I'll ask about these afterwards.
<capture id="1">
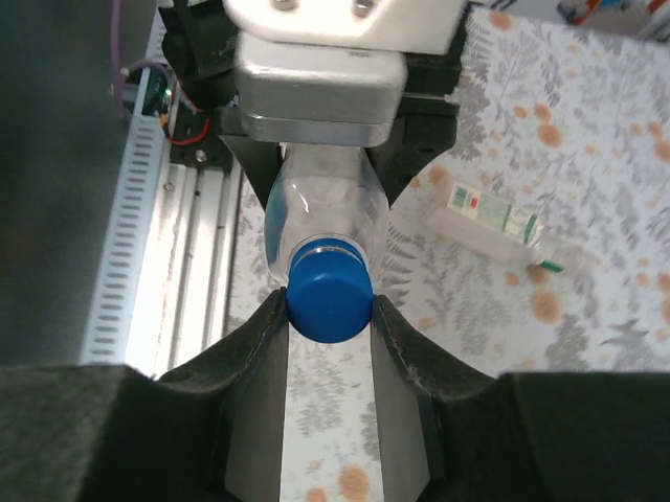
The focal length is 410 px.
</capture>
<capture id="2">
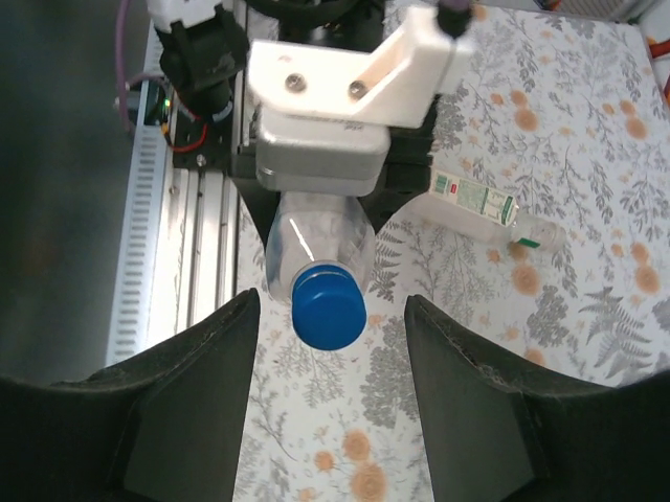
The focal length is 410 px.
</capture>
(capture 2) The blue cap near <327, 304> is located 0.013 m from the end effector's fingertips.
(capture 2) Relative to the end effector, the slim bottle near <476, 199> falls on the right.
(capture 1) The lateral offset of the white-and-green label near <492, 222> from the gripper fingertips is 0.175 m right.
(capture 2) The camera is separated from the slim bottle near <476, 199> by 0.507 m.
